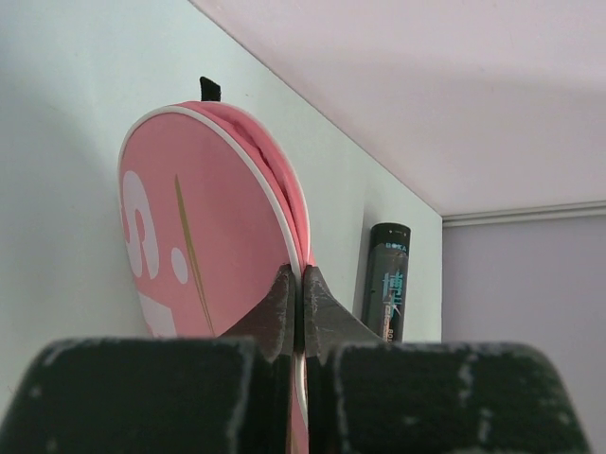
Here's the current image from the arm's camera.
depth of the case at (209, 236) (centimeters): 17.8
camera depth of the point at (363, 269) (centimeters): 62.9
depth difference (the point at (399, 314) farther than the point at (525, 23)) (centimeters): 19.8
the point at (338, 392) depth (from camera) (centimeters): 3.3
the point at (126, 26) observed depth (centimeters): 32.6
nearest to cam (the point at (329, 235)|the point at (24, 201)): point at (24, 201)
